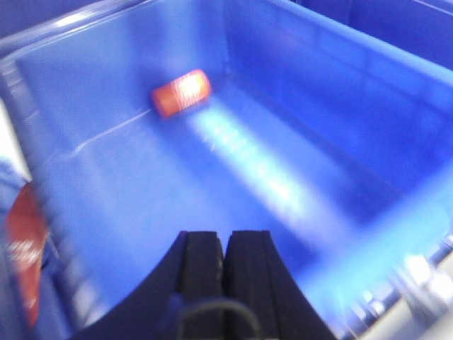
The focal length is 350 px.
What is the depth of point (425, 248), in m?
0.239
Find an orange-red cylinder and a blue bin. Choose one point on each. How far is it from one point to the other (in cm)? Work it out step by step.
Orange-red cylinder: pixel (180, 91), depth: about 53.2 cm
Blue bin: pixel (296, 107), depth: about 49.1 cm
Gap in the image plane: about 16.9 cm
Depth gap = 53.2 - 49.1 = 4.1 cm
Total distance = sqrt(gap in the image plane^2 + depth gap^2) = sqrt(16.9^2 + 4.1^2) = 17.4 cm
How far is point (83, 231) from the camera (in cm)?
43.9
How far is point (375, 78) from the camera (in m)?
0.357
